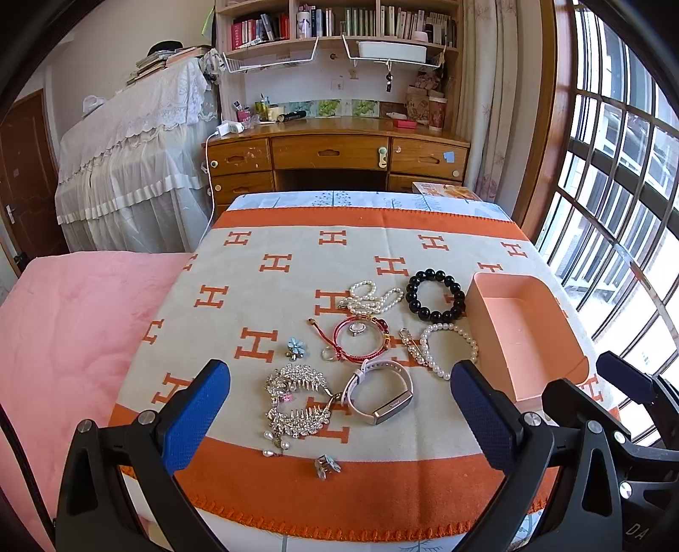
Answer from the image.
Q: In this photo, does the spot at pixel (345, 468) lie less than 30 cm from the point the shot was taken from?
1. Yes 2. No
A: 1.
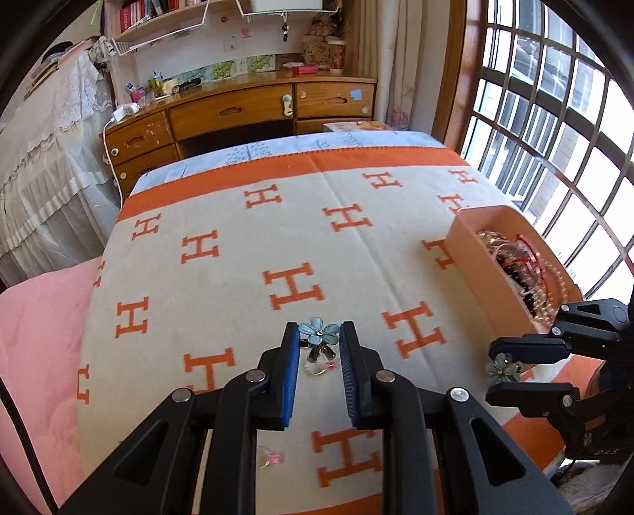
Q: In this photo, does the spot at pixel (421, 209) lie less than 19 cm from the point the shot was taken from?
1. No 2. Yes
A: 1.
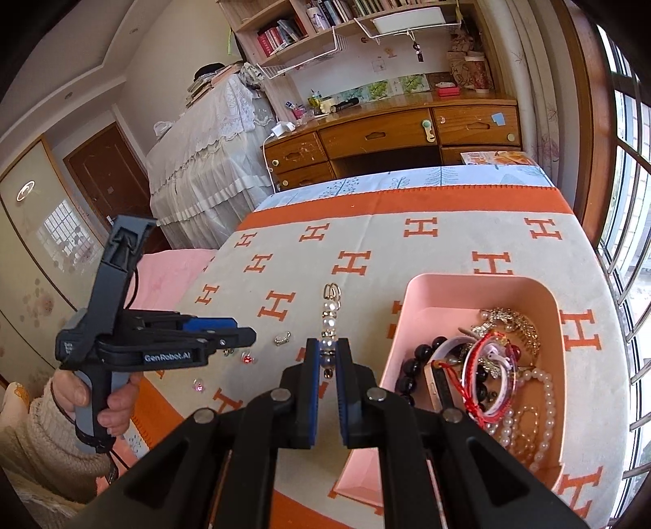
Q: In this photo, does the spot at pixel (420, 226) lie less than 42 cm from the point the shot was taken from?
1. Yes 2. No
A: 1.
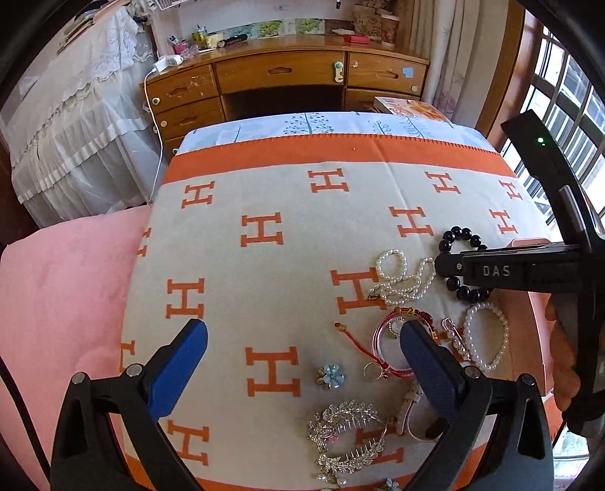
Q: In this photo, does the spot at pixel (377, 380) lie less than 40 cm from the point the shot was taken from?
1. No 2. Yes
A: 2.
